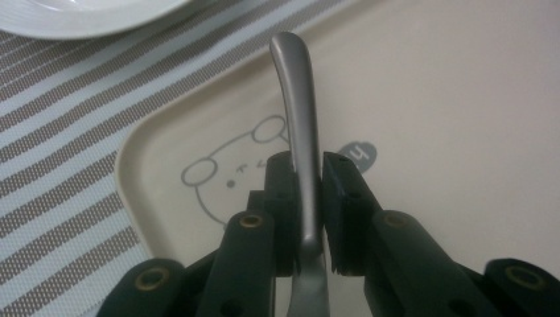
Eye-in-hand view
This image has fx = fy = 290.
Query: Depth to the handle at pixel (x=299, y=132), please. Measure in cm. A rough figure will do. Number only.
Result: 11
Query: Estimate depth: the printed bear at pixel (x=227, y=178). Measure in cm. A rough figure will do. Number only.
Result: 16
Query: Depth reading at the spot at pixel (x=35, y=89)? Measure in cm. A rough figure will do. Number only.
Result: 19
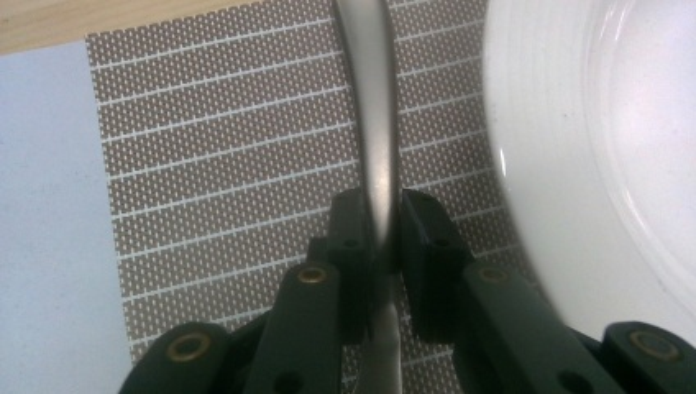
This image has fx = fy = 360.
Query: Depth to the metal utensil handle at pixel (x=376, y=123), please. Measure in cm. A rough figure will do. Number only.
Result: 10
Query: Estimate depth: the striped mat at pixel (x=222, y=164). Measure in cm. A rough figure will do. Number only.
Result: 11
Query: Depth reading at the spot at pixel (x=100, y=293)? Measure in cm. A rough figure will do. Number only.
Result: 11
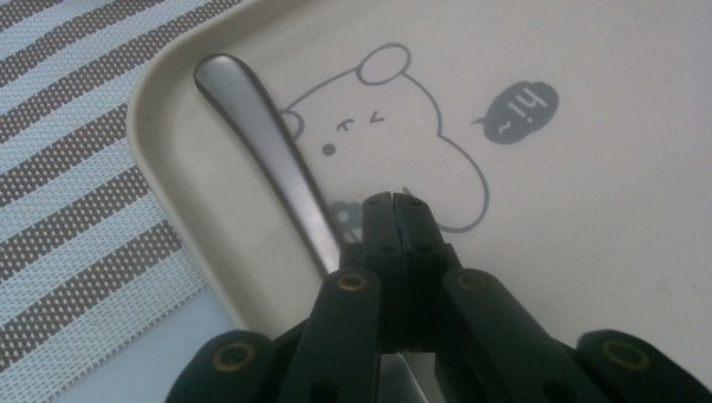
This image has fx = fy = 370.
Query: Depth to the bear drawing at pixel (x=395, y=143), please. Measure in cm. A rough figure will do. Number only.
Result: 12
Query: Estimate depth: the spot at pixel (x=39, y=185). Measure in cm. A rough figure will do. Number only.
Result: 12
Query: Depth reading at the spot at pixel (x=677, y=81)? Measure in cm. A rough figure will do. Number only.
Result: 13
